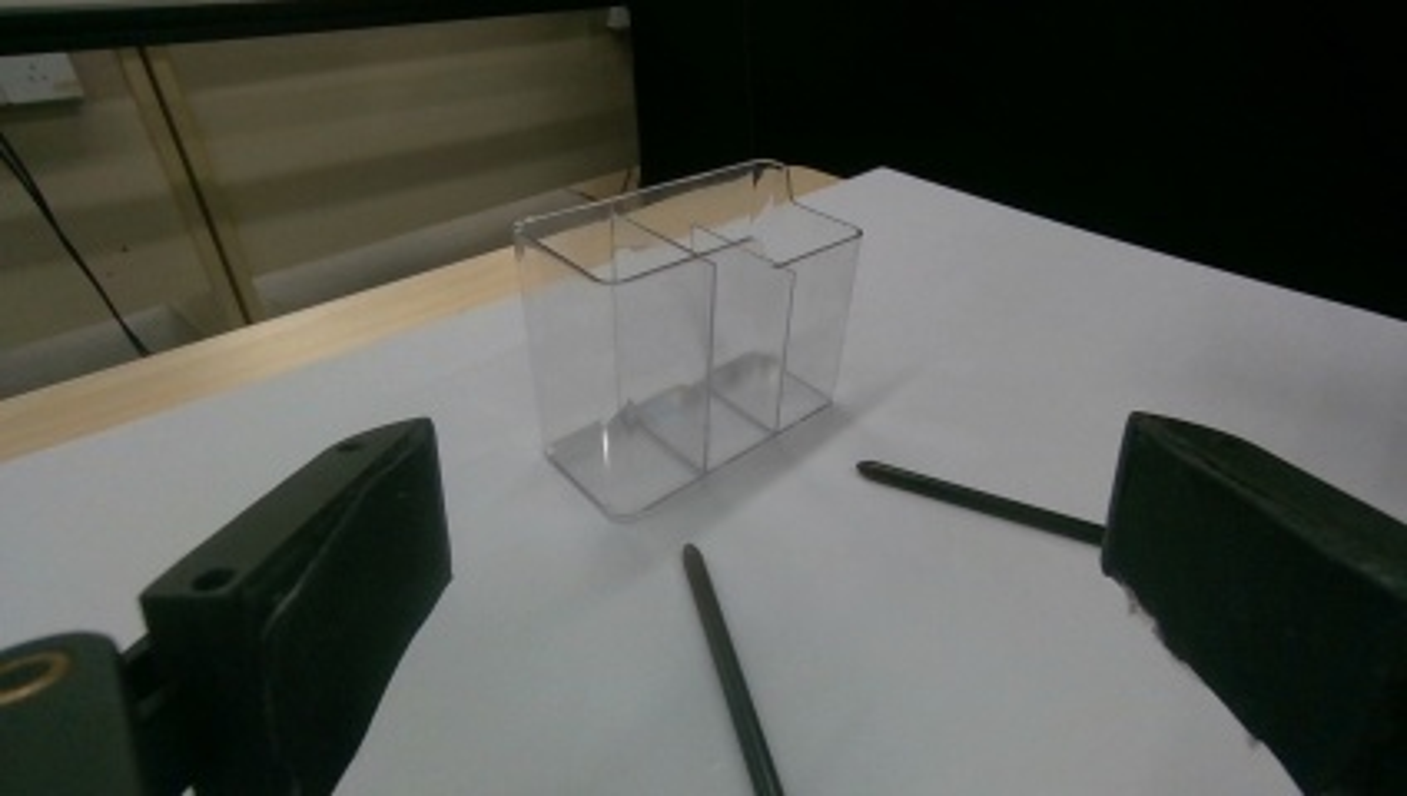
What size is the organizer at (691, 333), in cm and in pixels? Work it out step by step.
True size ≈ 13.1 cm
Opposite edges: (537, 378), (849, 300)
Apparent size = √((849 − 537)² + (378 − 300)²) = 322 px
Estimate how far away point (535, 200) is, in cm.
173.0
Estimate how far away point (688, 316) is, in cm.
24.1
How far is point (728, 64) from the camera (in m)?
1.374
